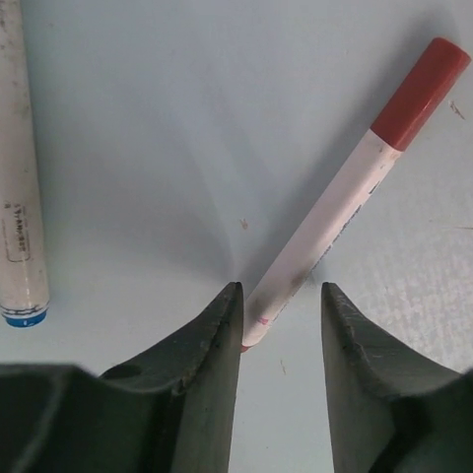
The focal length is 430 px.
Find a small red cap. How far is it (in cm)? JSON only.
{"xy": [443, 61], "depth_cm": 11.5}
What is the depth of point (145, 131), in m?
0.13
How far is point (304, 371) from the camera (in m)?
0.18
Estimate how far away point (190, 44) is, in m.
0.12
